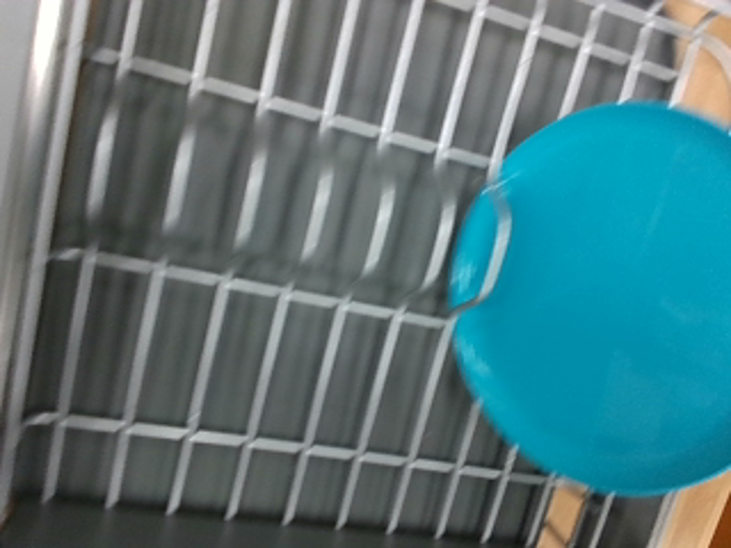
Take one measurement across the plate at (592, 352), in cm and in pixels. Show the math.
True size: about 17.2 cm
Edges: (591, 110), (591, 485)
Apparent size = 485 - 110 = 375 px
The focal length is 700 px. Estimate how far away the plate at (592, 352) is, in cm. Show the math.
Distance = focal length * true size / apparent size = 700 * 17.2 / 375 = 32.1 cm
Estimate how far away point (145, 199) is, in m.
0.340
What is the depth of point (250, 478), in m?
0.382
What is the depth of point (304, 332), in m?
0.376
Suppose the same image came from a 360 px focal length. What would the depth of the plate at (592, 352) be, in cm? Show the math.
Distance = focal length * true size / apparent size = 360 * 17.2 / 375 = 16.5 cm
